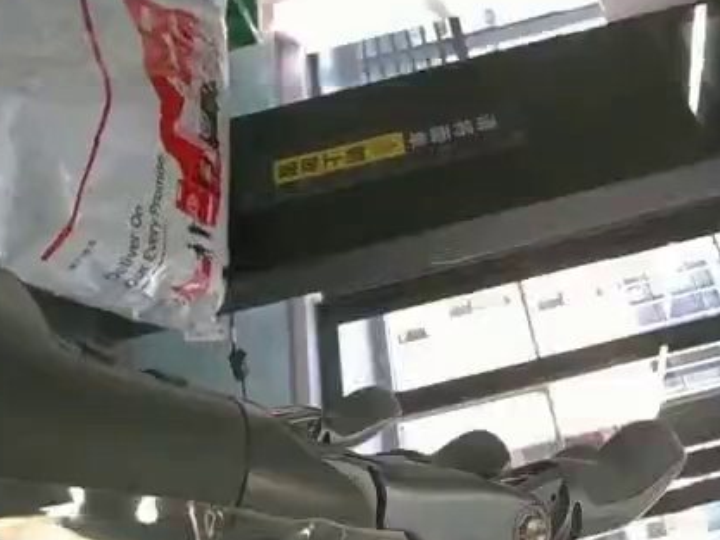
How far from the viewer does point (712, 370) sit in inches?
89.60

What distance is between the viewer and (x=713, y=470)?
2.061m

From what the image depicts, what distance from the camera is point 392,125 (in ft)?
1.638

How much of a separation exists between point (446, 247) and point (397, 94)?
4.84 inches

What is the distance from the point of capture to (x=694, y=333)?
229.5cm

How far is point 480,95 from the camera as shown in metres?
0.490

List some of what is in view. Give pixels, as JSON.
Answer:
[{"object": "parcel", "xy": [126, 97]}]

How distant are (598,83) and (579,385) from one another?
2.080m

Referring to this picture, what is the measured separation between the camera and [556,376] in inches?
94.60

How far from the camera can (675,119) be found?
1.425ft

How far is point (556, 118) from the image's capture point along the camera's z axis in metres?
0.461

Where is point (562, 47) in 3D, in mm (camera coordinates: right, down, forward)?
(137, -152, 490)

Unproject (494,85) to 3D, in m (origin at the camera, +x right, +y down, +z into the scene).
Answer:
(0.091, -0.124, 0.491)
